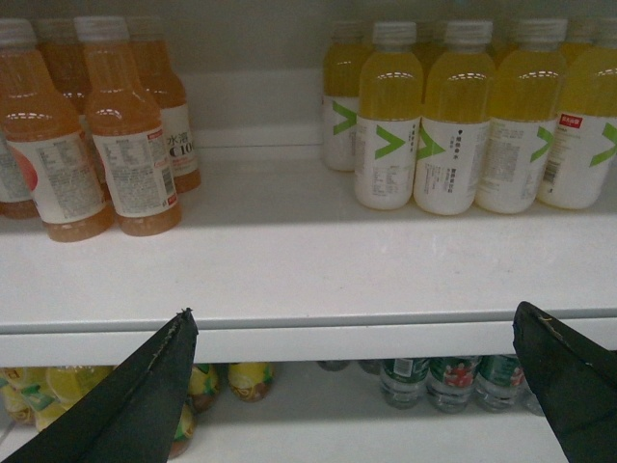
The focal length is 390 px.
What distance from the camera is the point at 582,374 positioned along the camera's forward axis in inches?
3.07

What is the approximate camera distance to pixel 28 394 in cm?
45.0

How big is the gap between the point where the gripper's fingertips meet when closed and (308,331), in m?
0.200

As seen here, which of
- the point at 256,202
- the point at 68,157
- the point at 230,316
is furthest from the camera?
the point at 256,202

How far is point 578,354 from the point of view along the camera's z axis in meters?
0.079

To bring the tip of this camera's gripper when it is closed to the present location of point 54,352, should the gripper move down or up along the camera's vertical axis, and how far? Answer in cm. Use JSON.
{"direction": "down", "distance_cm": 6.2}

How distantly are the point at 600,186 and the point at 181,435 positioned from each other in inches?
22.34

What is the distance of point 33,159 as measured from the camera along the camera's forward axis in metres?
0.345

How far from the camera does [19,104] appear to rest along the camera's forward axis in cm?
33.1

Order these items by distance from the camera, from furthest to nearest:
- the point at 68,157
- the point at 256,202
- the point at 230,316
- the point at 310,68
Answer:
the point at 310,68 > the point at 256,202 > the point at 68,157 > the point at 230,316

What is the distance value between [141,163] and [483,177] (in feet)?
1.134

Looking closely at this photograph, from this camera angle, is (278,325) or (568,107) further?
(568,107)

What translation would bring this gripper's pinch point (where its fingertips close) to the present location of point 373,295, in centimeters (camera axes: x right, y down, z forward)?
(3.7, 2.1, 21.5)

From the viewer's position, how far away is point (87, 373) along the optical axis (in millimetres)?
421

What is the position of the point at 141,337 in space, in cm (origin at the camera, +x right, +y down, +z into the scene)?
(-13.4, 7.2, 29.4)

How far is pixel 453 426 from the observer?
53.2 cm

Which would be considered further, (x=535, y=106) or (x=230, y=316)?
(x=535, y=106)

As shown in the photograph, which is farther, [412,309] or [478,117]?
[478,117]

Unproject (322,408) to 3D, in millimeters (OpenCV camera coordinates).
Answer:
(7, 241, 562)

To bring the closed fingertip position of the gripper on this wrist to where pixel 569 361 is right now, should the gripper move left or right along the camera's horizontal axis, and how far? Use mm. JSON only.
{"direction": "right", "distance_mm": 44}

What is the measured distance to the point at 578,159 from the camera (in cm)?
39.3

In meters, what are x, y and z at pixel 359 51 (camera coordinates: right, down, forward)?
(0.050, -0.229, 0.460)

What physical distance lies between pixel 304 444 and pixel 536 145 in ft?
1.493

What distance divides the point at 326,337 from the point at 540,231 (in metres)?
0.255

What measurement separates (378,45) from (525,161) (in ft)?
0.602

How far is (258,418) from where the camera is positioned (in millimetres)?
551

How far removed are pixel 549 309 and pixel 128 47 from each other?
0.413 m
